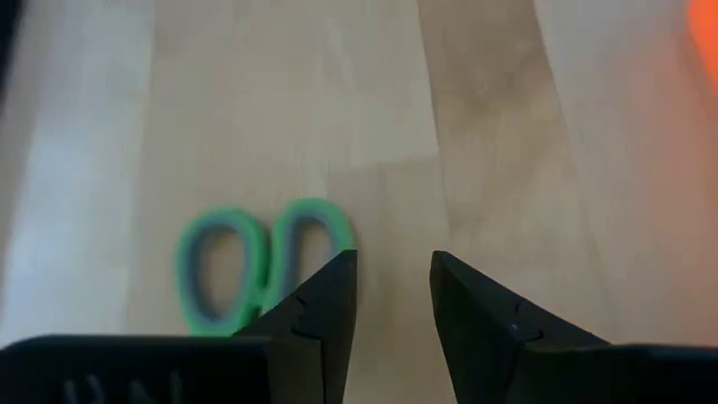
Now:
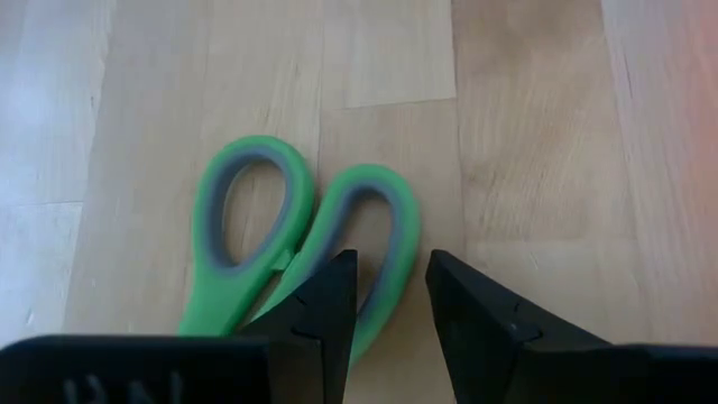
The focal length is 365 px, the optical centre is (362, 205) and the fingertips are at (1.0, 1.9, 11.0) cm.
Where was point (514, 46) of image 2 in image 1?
[484, 109]
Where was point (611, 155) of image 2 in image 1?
[572, 198]
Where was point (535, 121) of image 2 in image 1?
[506, 171]
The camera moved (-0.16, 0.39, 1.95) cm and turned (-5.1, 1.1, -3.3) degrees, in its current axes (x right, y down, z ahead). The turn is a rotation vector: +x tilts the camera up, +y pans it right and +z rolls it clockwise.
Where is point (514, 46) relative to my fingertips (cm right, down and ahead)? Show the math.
Same point in image 1: (484, 109)
Lens distortion: small
Corrected for the turn = (484, 109) rotated by (5.1, -1.1, 3.3) degrees = (486, 81)
Parallax in y = 81 − 46 = 35 px
Pixels from centre = 81 − 205 = -124 px
Depth = (focal length × move down − pixels from centre × move ahead) / parallax = (365 × 0.39 − (-124) × 1.95) / 35 = (142.35 − (-241.8)) / 35 = 384.15 / 35 = 11.0 cm
Right of the camera = (x − centre x) × depth / focal length = (514 − 362) × 11.0 / 365 = 4.6 cm
Down from the camera = (y − centre y) × depth / focal length = (46 − 205) × 11.0 / 365 = -4.8 cm
From the fingertips = (right, down, depth) − fingertips = (4.6, -4.8, 11.0) − (1.0, 1.9, 11.0) = (3.6, -6.7, 0.0) cm
Would the fingertips close on that exact spot? no
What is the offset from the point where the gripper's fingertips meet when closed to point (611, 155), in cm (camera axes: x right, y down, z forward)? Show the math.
Same point in image 1: (572, 198)
Lens distortion: small
Corrected for the turn = (572, 198) rotated by (5.1, -1.1, 3.3) degrees = (565, 177)
Parallax in x = 565 − 611 = -46 px
Pixels from centre = 565 − 362 = 203 px
Depth = (focal length × move right − pixels from centre × move ahead) / parallax = (365 × (-0.16) − 203 × 1.95) / (-46) = (-58.4 − 395.85) / (-46) = -454.25 / (-46) = 9.9 cm
Right of the camera ≈ 6.9 cm
Down from the camera ≈ -1.4 cm
From the fingertips = (right, down, depth) − fingertips = (6.9, -1.4, 9.9) − (1.0, 1.9, 11.0) = (5.9, -3.3, -1.1) cm
Would the fingertips close on that exact spot? no
